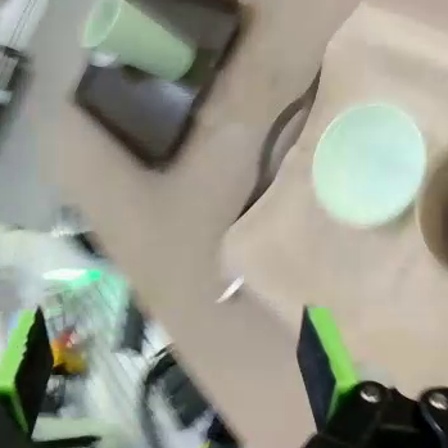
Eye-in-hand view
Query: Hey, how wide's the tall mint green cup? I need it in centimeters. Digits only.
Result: 8
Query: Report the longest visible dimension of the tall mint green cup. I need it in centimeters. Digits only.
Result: 17
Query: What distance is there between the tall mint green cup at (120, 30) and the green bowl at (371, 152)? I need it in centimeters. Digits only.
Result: 37
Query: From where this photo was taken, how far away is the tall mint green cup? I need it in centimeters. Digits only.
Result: 60
